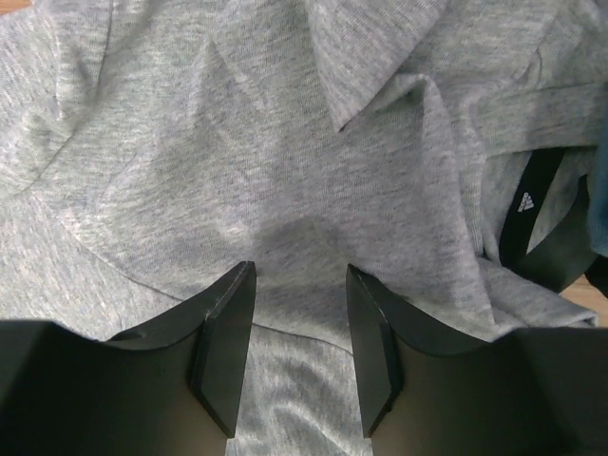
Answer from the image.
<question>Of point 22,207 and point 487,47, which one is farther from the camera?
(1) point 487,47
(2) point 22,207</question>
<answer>(2) point 22,207</answer>
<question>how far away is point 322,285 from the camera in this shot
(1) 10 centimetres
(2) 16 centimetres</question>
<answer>(2) 16 centimetres</answer>
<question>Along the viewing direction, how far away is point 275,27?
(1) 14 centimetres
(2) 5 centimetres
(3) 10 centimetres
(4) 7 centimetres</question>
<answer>(1) 14 centimetres</answer>
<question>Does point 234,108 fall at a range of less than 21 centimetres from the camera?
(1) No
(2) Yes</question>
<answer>(2) Yes</answer>
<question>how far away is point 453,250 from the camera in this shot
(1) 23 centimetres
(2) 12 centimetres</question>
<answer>(2) 12 centimetres</answer>
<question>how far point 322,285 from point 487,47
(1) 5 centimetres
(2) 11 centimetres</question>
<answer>(2) 11 centimetres</answer>
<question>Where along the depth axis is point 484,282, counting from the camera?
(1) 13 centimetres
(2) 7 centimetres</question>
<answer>(1) 13 centimetres</answer>
